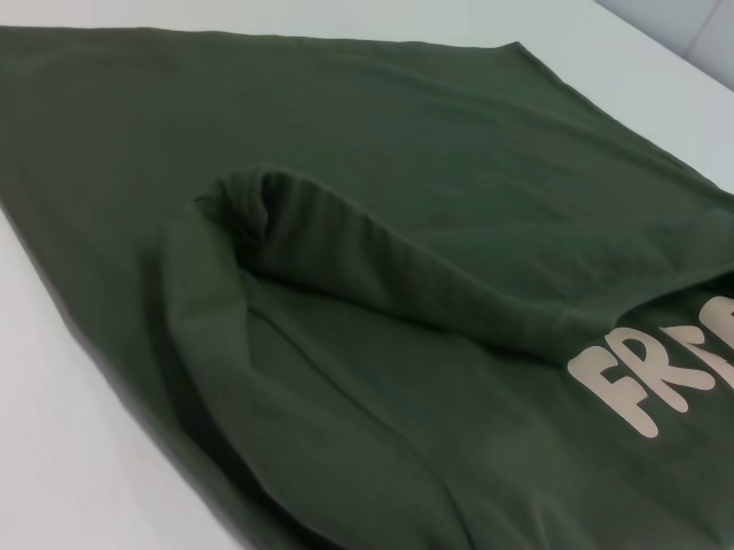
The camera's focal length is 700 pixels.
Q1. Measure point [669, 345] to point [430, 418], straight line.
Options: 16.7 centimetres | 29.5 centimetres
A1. 16.7 centimetres

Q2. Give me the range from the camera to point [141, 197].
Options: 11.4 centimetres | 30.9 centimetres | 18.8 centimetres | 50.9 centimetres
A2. 30.9 centimetres

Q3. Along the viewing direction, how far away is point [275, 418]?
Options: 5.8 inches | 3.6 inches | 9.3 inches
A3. 9.3 inches

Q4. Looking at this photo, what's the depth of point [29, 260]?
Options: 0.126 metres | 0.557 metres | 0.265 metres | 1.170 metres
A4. 0.265 metres

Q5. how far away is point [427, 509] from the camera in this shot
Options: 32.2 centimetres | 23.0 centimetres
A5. 23.0 centimetres

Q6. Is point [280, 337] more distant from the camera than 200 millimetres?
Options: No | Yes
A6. Yes

